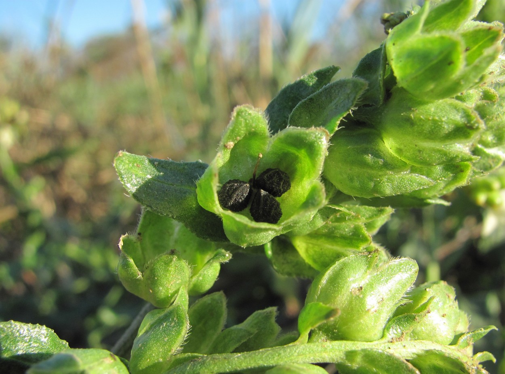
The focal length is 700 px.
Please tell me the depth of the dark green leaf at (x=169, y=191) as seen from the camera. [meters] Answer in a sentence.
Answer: Along the camera's viewing axis, the dark green leaf at (x=169, y=191) is 0.069 m out.
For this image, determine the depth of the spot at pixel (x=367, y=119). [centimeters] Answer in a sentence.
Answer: From the viewpoint of this photo, the spot at pixel (x=367, y=119) is 7.0 cm away.
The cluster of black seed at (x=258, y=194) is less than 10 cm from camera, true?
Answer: Yes.
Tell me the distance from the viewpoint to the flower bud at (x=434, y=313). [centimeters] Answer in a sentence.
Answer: From where the picture was taken, the flower bud at (x=434, y=313) is about 7.0 cm away.
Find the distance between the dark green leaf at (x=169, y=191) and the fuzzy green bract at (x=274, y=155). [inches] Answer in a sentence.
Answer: A string stretched from the dark green leaf at (x=169, y=191) to the fuzzy green bract at (x=274, y=155) would measure 0.4 in.
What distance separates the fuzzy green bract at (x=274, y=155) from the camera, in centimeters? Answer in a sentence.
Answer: In this image, the depth of the fuzzy green bract at (x=274, y=155) is roughly 7.1 cm.
